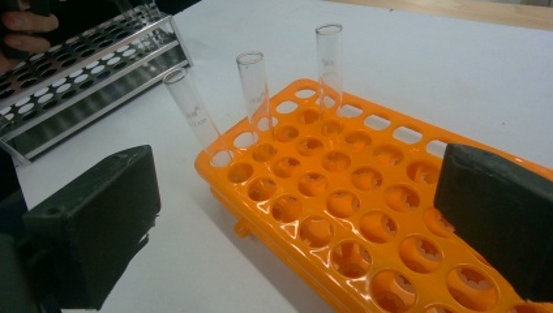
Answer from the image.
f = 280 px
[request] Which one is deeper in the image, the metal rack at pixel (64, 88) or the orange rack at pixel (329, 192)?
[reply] the metal rack
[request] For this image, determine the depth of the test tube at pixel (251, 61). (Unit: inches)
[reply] 6.0 inches
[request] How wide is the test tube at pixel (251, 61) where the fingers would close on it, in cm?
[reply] 1.4 centimeters
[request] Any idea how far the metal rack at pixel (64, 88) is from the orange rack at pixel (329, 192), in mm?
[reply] 368 millimeters
